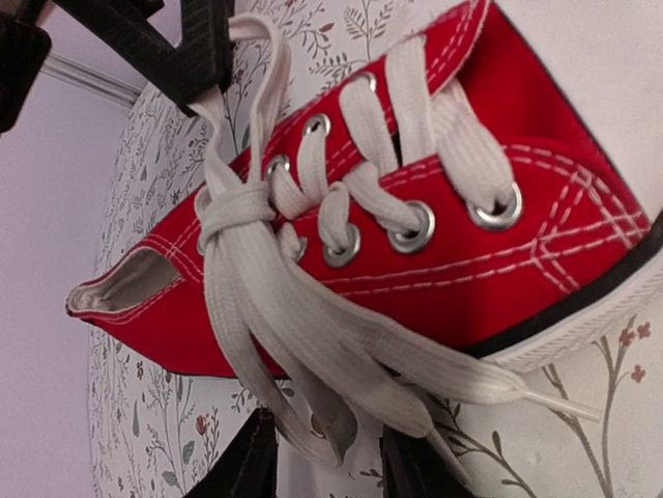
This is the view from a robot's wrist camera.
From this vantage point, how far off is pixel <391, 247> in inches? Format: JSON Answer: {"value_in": 2.6}
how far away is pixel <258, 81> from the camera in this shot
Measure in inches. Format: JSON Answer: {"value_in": 8.6}
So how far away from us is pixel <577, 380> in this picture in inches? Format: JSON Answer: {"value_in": 2.7}
